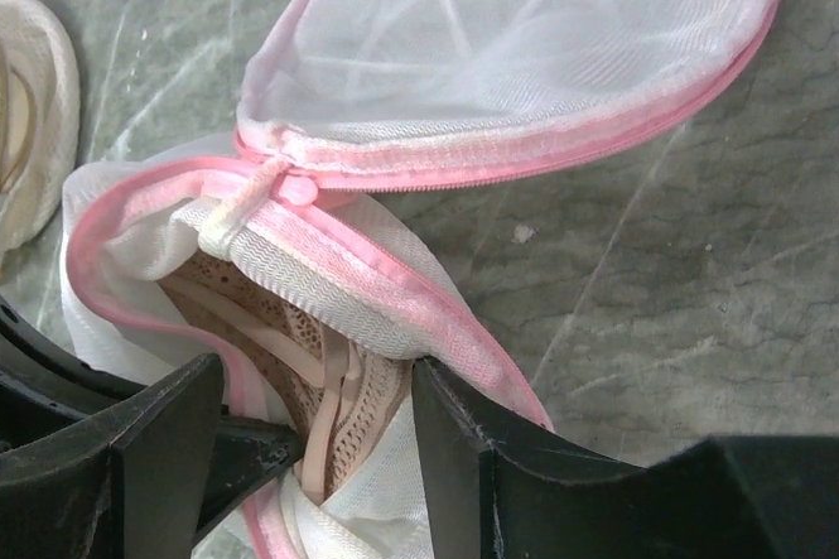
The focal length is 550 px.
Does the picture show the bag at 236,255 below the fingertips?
no
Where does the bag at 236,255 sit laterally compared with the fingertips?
0.8 in left
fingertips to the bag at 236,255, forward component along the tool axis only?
0.8 in
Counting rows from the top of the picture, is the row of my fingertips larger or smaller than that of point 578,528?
smaller
